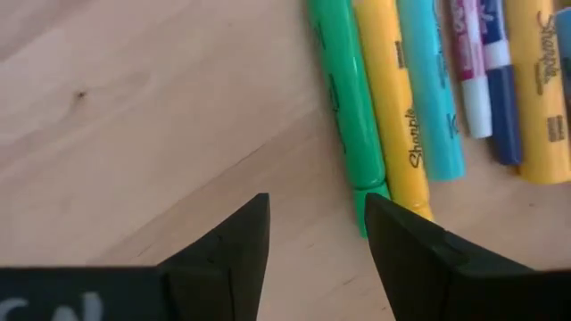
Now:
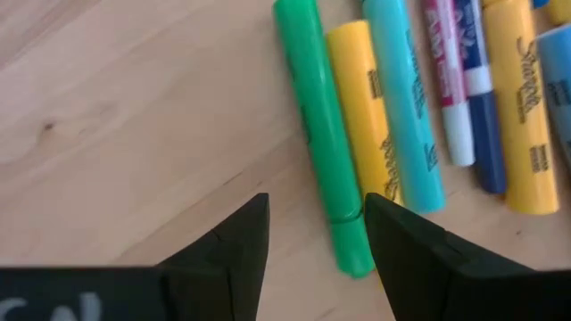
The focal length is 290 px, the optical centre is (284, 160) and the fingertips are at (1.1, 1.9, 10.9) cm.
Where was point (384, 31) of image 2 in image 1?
[409, 4]
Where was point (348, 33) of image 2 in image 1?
[375, 6]
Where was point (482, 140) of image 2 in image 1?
[499, 112]
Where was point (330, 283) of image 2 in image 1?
[353, 250]
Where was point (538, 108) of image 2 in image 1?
[556, 79]
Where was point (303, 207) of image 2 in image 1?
[328, 175]
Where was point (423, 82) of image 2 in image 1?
[444, 56]
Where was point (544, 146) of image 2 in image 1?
[561, 117]
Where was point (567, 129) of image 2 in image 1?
out of view
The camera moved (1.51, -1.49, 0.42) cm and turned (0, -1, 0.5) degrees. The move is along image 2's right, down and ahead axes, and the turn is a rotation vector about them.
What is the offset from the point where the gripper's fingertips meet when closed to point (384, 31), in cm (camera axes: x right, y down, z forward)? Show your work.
Match in image 1: (409, 4)
Lens distortion: small
Corrected for the turn = (409, 4) rotated by (0, 1, -0.5) degrees = (414, 2)
Parallax in x = 414 − 384 = 30 px
Pixels from centre = 414 − 284 = 130 px
Depth = (focal length × move right − pixels from centre × move ahead) / parallax = (290 × 1.51 − 130 × 0.42) / 30 = (437.9 − 54.6) / 30 = 383.3 / 30 = 12.8 cm
Right of the camera = (x − centre x) × depth / focal length = (384 − 284) × 12.8 / 290 = 4.4 cm
Down from the camera = (y − centre y) × depth / focal length = (31 − 160) × 12.8 / 290 = -5.7 cm
Offset = (right, down, depth) − fingertips = (4.4, -5.7, 12.8) − (1.1, 1.9, 10.9) = (3.3, -7.6, 1.9) cm
Between the fingers? no
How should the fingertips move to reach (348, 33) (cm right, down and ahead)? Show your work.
Match in image 1: (375, 6)
Lens distortion: small
Corrected for the turn = (375, 6) rotated by (0, 1, -0.5) degrees = (379, 4)
Parallax in x = 379 − 348 = 31 px
Pixels from centre = 379 − 284 = 95 px
Depth = (focal length × move right − pixels from centre × move ahead) / parallax = (290 × 1.51 − 95 × 0.42) / 31 = (437.9 − 39.9) / 31 = 398 / 31 = 12.8 cm
Right of the camera = (x − centre x) × depth / focal length = (348 − 284) × 12.8 / 290 = 2.8 cm
Down from the camera = (y − centre y) × depth / focal length = (33 − 160) × 12.8 / 290 = -5.6 cm
Offset = (right, down, depth) − fingertips = (2.8, -5.6, 12.8) − (1.1, 1.9, 10.9) = (1.7, -7.5, 1.9) cm
Between the fingers? no
